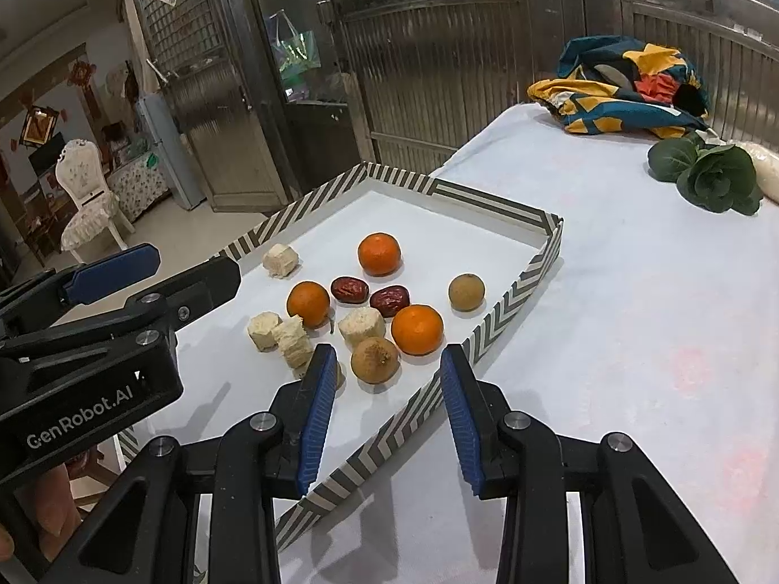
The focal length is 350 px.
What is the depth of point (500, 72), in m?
0.685
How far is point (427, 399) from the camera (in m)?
0.167
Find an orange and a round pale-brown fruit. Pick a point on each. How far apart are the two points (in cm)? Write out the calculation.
Orange: at (415, 328), depth: about 20.4 cm
Round pale-brown fruit: at (375, 359), depth: about 19.8 cm
Gap across the image: about 2.9 cm
Depth gap = 20.4 - 19.8 = 0.6 cm
Total distance = sqrt(gap across the image^2 + depth gap^2) = sqrt(2.9^2 + 0.6^2) = 3.0 cm
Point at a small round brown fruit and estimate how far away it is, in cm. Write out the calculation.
Pixel: (466, 290)
Edges: (466, 273), (466, 311)
Span in pixels = 311 - 273 = 38 px
Physical span: about 2.5 cm
Distance from the camera = focal length * physical span / span in pixels = 350 * 2.5 / 38 = 23.0 cm
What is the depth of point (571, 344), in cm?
19.9
